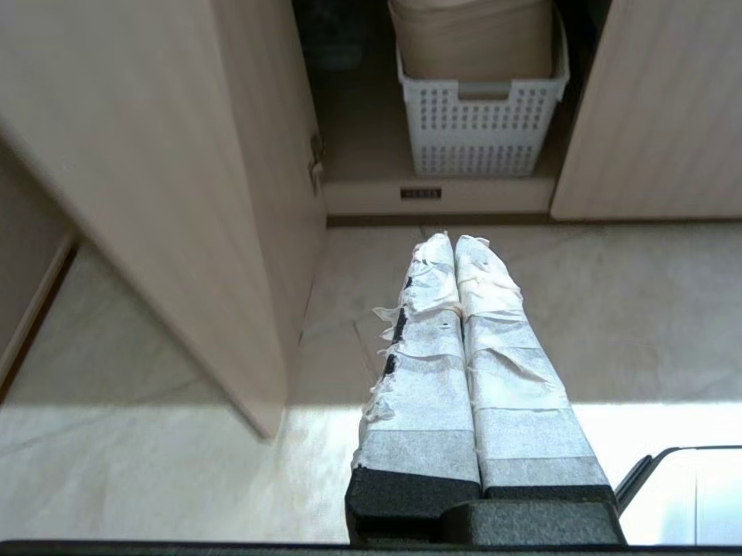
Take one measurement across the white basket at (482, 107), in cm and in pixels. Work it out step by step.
Physical size ≈ 24.3 cm
Opposite edges: (408, 118), (561, 97)
Size in the image = √((561 - 408)² + (118 - 97)²) = 154 px
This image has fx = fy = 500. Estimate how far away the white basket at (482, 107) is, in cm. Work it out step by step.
Depth = focal length · physical size / size in the image = 500 · 24.3 / 154 = 78.9 cm
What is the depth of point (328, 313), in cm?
86.7
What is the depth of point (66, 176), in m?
0.31
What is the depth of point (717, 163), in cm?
79.2
